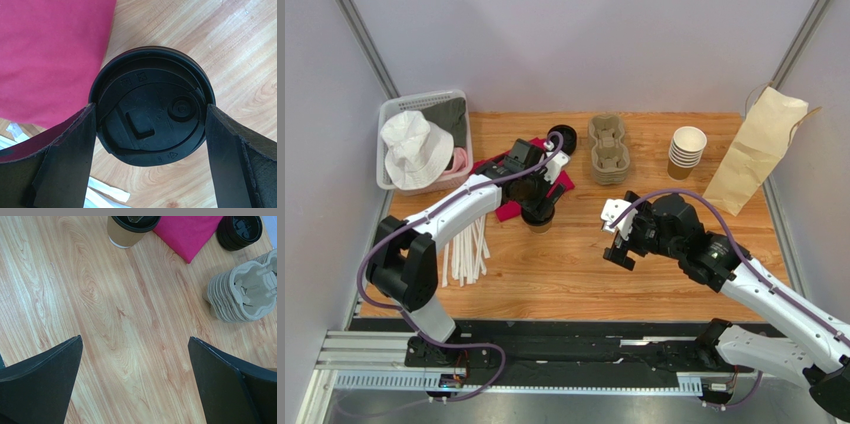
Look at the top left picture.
nearer jaws the red cloth at (19, 22) vs the takeout coffee at (152, 91) = takeout coffee
